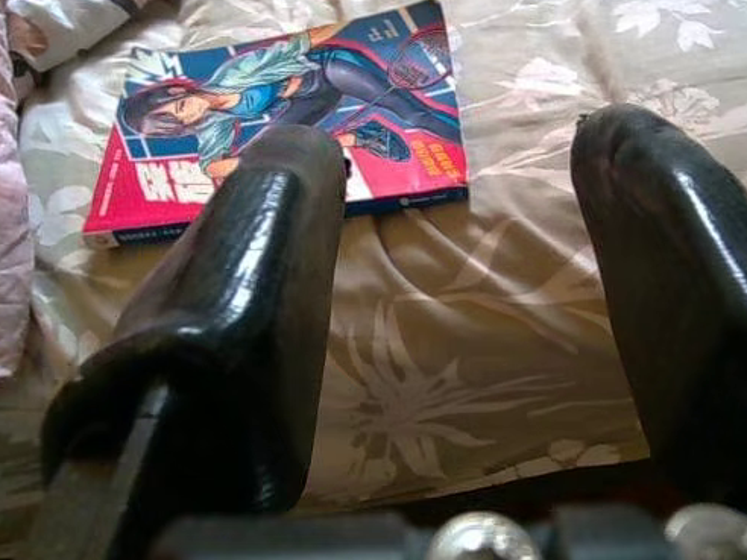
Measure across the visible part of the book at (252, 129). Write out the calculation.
Actual size ≈ 21.0 cm
Endpoints: (104, 153), (455, 98)
Size in the image = √((455 − 104)² + (153 − 98)²) = 355 px
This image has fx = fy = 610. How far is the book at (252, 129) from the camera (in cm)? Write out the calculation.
Distance = focal length × actual size / size in the image = 610 × 21.0 / 355 = 36.1 cm
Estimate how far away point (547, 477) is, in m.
0.46
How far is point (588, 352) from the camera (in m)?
0.33
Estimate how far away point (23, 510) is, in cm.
39.5
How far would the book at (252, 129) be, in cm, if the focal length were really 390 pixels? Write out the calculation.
Distance = focal length × actual size / size in the image = 390 × 21.0 / 355 = 23.1 cm
